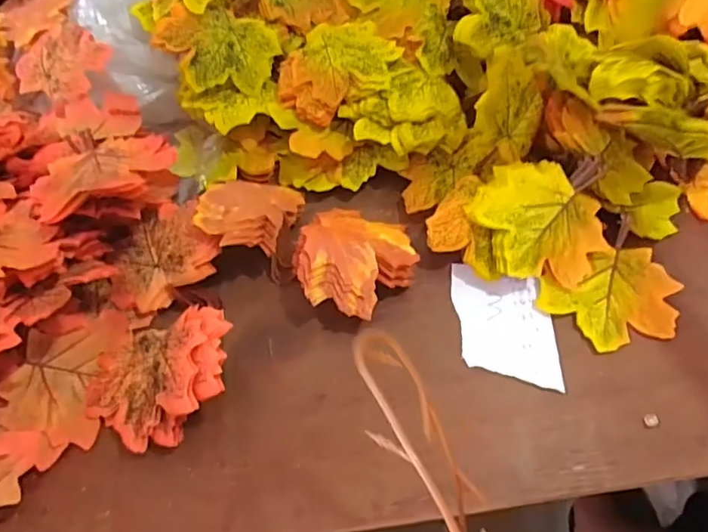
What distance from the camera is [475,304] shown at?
1.308 feet

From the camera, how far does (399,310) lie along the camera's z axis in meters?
0.396

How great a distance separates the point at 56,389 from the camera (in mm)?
363

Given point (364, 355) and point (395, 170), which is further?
point (395, 170)

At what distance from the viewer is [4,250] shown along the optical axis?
335 millimetres

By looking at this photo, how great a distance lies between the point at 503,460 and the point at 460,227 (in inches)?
6.25

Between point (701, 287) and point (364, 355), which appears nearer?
point (364, 355)

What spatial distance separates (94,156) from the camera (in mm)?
382

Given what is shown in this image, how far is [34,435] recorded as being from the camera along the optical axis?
0.338 m

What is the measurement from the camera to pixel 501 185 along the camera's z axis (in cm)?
40.3

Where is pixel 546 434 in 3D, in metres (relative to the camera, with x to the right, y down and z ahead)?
(0.122, 0.107, 0.349)

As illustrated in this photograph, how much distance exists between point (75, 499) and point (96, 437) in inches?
1.43

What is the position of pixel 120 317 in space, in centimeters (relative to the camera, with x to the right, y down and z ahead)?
(-16.5, 3.7, 39.0)

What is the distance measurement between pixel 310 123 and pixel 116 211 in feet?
0.559

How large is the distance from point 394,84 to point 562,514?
578 millimetres

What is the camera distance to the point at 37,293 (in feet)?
1.163

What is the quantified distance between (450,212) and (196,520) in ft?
0.858

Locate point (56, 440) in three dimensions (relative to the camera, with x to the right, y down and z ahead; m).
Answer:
(-0.187, 0.109, 0.347)

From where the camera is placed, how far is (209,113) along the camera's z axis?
0.457 meters

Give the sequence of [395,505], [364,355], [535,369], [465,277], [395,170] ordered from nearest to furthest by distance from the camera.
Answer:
[364,355], [395,505], [535,369], [465,277], [395,170]

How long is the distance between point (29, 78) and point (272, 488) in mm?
389

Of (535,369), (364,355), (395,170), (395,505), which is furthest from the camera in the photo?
(395,170)
